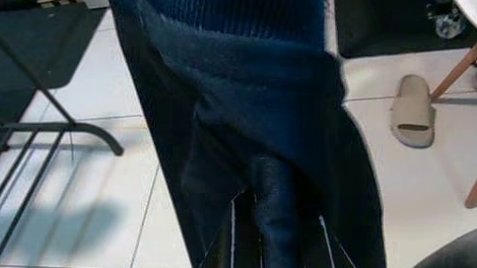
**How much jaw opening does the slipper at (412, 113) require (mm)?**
I'd put it at 105 millimetres.

